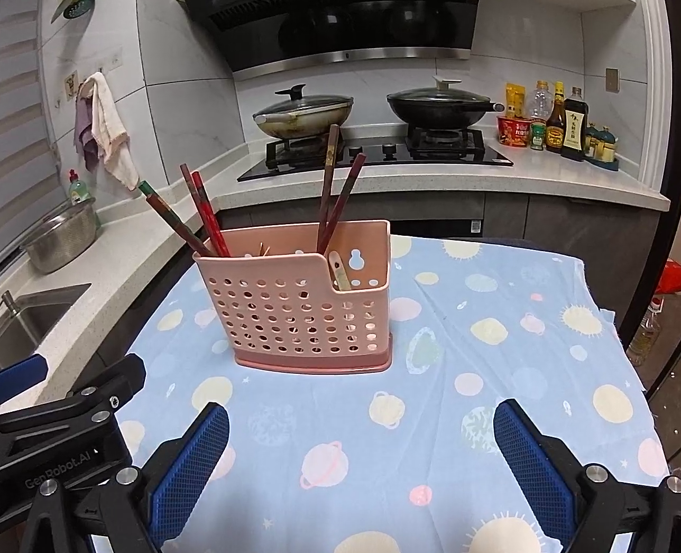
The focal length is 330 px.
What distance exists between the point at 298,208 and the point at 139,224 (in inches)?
16.83

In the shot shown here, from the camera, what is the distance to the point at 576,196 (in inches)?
26.36

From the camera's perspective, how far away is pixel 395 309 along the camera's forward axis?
419 mm

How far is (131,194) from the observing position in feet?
2.677

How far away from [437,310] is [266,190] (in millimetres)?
548

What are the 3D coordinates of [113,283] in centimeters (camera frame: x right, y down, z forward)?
(-40.3, -0.1, 48.1)

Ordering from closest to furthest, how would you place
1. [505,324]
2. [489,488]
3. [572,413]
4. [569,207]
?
[489,488]
[572,413]
[505,324]
[569,207]

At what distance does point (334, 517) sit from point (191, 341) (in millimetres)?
304

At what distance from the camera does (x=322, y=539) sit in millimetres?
194

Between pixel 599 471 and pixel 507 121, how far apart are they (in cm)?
122.0

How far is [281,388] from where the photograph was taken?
1.094 feet

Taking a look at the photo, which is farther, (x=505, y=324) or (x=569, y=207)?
(x=569, y=207)

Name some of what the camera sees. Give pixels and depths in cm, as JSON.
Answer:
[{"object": "small spoon handle", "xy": [341, 272], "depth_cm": 33.7}]

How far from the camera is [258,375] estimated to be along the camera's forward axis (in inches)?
13.86

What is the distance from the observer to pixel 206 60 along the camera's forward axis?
2.989ft

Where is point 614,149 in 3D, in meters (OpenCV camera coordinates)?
(0.935, -0.488, 0.782)

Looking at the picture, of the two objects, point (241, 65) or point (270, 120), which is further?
point (241, 65)

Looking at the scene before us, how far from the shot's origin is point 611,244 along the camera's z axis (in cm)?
72.8
